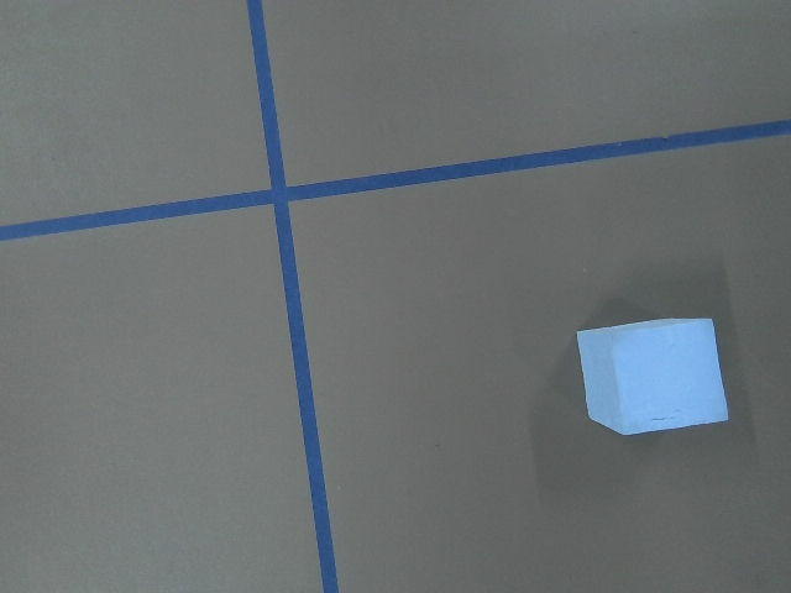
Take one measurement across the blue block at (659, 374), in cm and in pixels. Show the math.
True size ≈ 8.0 cm
Edge pixels: (584, 386), (719, 366)
Size in the image = sqrt((719 - 584)^2 + (386 - 366)^2) = 136 px
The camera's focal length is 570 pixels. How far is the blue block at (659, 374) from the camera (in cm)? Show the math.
Depth = focal length * true size / size in the image = 570 * 8.0 / 136 = 33.5 cm
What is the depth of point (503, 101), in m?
0.395
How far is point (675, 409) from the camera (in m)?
0.324
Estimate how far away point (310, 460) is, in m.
0.387
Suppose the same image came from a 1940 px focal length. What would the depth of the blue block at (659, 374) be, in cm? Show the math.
Depth = focal length * true size / size in the image = 1940 * 8.0 / 136 = 114.1 cm
